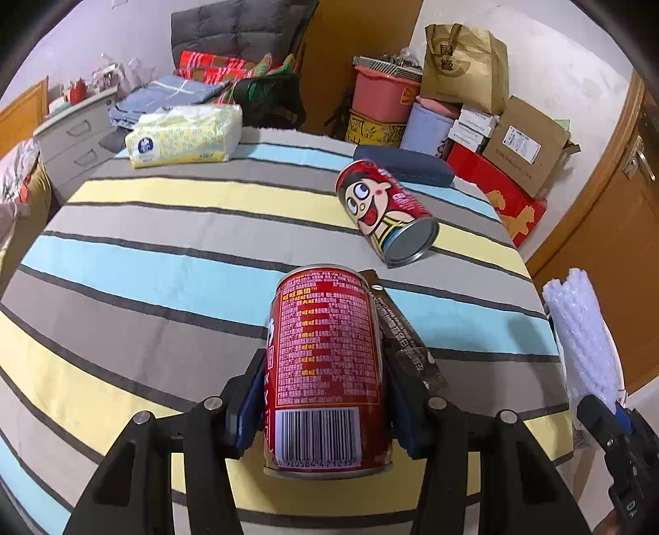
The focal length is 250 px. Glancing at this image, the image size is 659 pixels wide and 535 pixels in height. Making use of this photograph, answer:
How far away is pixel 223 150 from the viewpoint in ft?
0.757

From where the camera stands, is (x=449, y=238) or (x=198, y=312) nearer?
(x=198, y=312)

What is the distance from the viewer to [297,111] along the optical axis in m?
0.675

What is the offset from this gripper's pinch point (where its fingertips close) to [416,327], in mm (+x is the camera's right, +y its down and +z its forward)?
(60, -9, 31)

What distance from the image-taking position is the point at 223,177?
224mm

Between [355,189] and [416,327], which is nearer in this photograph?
[416,327]

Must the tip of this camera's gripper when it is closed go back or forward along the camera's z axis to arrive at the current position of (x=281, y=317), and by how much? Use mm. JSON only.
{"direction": "back", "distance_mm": 31}

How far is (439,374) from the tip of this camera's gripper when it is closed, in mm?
72

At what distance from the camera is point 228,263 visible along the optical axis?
16.3 centimetres

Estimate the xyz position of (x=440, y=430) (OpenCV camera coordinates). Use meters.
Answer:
(0.034, 0.043, 0.063)

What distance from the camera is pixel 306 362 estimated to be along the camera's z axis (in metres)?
0.084

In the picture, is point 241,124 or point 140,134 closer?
point 140,134

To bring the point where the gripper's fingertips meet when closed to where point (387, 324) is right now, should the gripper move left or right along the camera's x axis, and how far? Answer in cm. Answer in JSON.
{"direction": "right", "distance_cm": 3.7}

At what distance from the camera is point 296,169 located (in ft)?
0.829

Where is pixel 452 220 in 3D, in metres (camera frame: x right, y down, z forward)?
(0.142, -0.077, 0.254)

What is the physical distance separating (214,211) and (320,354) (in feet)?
0.545

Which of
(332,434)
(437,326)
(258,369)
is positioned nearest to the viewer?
(332,434)

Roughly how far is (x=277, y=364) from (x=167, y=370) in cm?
7.5

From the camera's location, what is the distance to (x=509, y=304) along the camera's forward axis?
0.194 meters

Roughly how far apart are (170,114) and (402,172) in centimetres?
28.3

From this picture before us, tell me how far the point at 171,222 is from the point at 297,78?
24.85 inches

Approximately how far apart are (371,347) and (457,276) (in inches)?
5.80

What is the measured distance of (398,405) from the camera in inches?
3.17

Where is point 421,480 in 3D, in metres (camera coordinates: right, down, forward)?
(0.052, 0.104, 0.102)

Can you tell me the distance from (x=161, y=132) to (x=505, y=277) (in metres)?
0.401

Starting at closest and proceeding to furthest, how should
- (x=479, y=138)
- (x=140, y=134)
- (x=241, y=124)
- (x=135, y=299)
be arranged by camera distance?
(x=135, y=299) < (x=140, y=134) < (x=241, y=124) < (x=479, y=138)

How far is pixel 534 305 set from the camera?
202 mm
